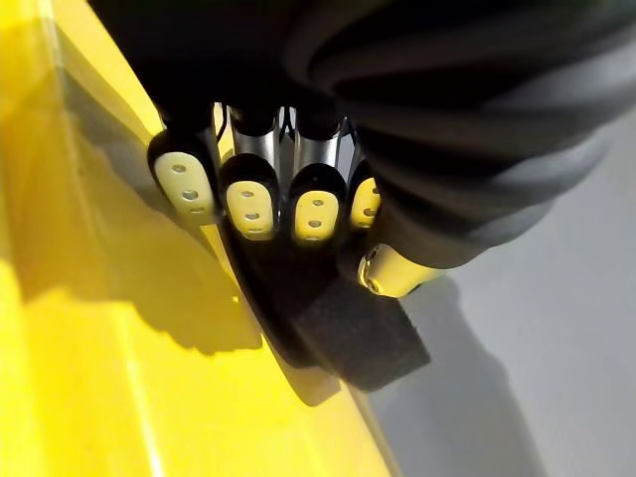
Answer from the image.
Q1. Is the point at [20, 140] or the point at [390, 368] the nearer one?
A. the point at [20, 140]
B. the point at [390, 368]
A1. A

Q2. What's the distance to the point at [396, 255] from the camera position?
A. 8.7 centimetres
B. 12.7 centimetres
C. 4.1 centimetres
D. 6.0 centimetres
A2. A

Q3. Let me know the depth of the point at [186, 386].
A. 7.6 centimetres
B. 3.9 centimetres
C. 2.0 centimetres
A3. A

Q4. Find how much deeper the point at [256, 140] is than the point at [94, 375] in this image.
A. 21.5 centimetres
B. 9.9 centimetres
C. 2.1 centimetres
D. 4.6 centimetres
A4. D

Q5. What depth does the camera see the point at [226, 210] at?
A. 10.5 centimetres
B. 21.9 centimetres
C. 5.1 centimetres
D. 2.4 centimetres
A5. A

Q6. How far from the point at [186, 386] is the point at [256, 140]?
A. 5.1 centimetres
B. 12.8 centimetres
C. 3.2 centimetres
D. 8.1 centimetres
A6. D

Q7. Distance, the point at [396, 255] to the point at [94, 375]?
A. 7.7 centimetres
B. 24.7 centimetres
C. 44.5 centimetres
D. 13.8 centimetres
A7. A

